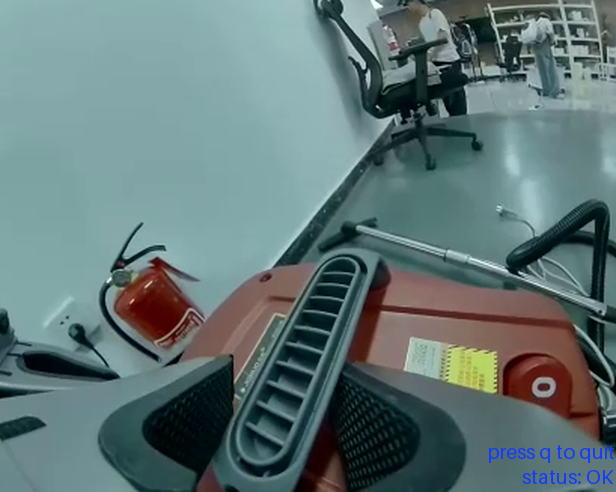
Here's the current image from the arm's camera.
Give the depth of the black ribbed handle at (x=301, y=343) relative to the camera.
It's about 9.6 cm away.
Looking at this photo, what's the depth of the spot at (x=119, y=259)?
That's 33.6 cm.
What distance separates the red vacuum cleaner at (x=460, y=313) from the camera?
I'd estimate 11.1 cm.
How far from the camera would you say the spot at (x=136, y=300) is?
Estimated at 34.5 cm.
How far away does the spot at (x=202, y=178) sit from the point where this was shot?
Its depth is about 56.3 cm.
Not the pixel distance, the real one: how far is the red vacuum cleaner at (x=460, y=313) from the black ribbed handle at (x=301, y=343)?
Looks like 8.7 cm.
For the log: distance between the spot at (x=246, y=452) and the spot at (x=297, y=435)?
roughly 2.0 cm
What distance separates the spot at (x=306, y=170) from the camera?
I'd say 93.9 cm.
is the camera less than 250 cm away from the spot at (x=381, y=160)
yes
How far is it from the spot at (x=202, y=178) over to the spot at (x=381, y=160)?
Roughly 123.6 cm in a straight line.
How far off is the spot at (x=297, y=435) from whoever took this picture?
Roughly 6.1 cm from the viewpoint.
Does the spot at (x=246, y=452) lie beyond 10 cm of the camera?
no
